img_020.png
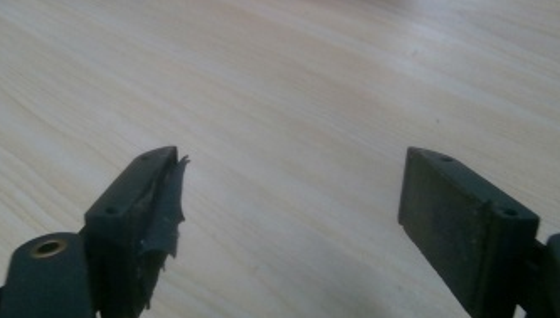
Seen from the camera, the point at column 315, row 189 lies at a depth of 0.152 m.
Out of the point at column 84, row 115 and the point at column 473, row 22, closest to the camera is the point at column 84, row 115.
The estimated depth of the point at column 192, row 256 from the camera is 0.137 m.
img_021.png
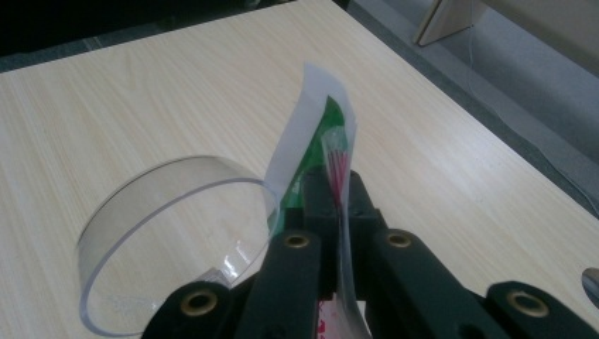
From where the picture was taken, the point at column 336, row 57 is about 0.437 m away.
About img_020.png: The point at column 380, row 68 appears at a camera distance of 0.188 m.
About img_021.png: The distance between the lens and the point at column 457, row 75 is 1.414 m.
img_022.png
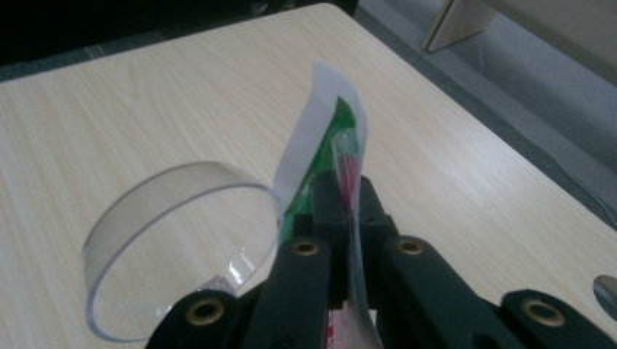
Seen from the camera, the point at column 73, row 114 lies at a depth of 0.326 m.
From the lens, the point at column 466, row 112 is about 0.431 m away.
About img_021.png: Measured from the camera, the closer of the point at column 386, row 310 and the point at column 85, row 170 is the point at column 386, row 310.
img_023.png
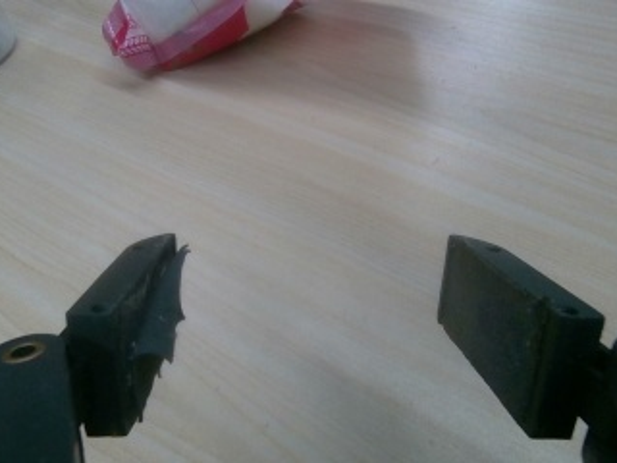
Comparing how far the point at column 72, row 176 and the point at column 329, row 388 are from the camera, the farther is the point at column 72, row 176.
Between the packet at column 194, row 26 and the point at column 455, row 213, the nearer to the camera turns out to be the point at column 455, row 213.
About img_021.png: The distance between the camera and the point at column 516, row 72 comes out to 1.509 m.
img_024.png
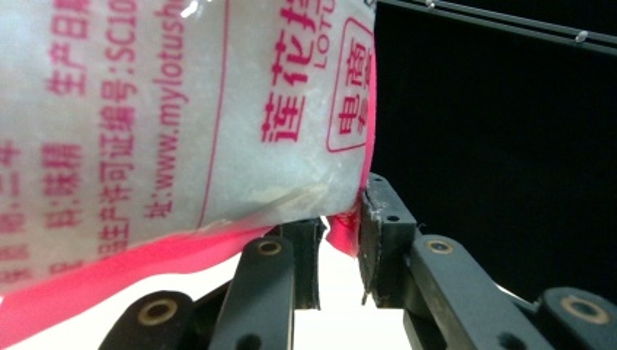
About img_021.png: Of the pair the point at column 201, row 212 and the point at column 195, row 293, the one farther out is the point at column 201, row 212.
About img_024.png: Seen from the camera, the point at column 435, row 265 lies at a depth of 0.067 m.
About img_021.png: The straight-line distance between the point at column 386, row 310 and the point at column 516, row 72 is 1.865 m.
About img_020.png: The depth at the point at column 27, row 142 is 0.162 m.
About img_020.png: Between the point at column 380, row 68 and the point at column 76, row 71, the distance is 0.160 m.
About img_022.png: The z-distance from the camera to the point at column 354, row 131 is 0.102 m.
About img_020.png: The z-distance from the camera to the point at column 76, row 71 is 0.186 m.
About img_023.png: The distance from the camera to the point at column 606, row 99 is 0.228 m.
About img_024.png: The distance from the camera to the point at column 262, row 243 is 0.073 m.
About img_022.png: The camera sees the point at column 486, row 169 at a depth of 0.380 m.
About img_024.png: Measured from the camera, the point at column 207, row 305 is 0.064 m away.
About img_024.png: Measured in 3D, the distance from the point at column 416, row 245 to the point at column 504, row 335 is 0.026 m.
